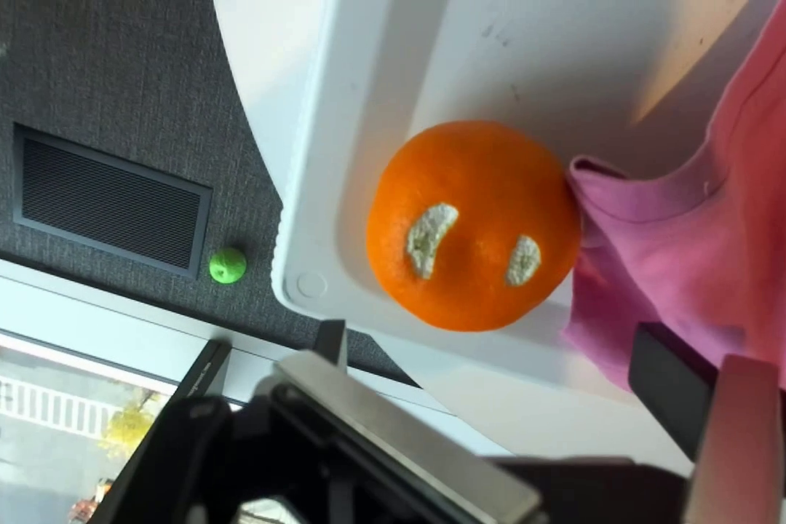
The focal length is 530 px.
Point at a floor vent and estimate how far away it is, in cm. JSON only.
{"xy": [112, 200], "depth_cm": 121.7}
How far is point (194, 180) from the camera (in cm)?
118.0
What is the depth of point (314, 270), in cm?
23.5
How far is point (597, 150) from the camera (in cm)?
21.2
